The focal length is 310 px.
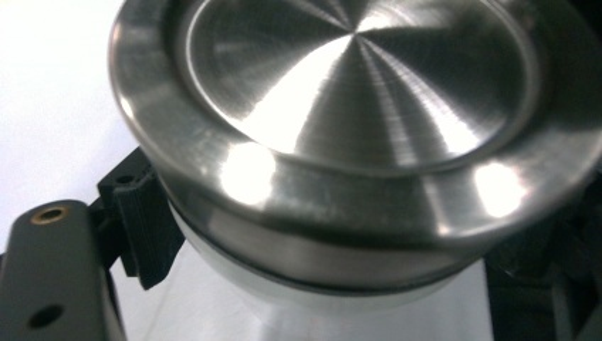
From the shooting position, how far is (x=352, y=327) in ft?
0.61

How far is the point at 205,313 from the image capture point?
0.18 meters

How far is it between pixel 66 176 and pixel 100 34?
0.585ft

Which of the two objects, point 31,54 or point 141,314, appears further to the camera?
point 31,54

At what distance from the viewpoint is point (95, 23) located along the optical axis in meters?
0.33

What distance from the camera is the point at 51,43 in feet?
1.02

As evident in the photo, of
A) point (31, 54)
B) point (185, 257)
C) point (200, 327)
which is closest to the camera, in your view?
point (200, 327)

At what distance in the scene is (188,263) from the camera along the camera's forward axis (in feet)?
0.66

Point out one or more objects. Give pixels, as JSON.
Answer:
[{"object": "lid", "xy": [355, 93]}]

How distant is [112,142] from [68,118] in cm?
5.0

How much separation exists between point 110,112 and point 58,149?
0.160 ft

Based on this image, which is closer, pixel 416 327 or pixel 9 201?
pixel 416 327

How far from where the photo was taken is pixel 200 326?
18.1cm

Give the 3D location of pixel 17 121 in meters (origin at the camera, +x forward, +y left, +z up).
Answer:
(0.254, 0.235, 0.041)

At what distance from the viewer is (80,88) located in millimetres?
279

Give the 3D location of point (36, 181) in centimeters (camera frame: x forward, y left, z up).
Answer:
(22.6, 19.6, -0.8)

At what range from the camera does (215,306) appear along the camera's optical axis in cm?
18.8

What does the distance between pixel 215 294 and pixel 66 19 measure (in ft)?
1.14
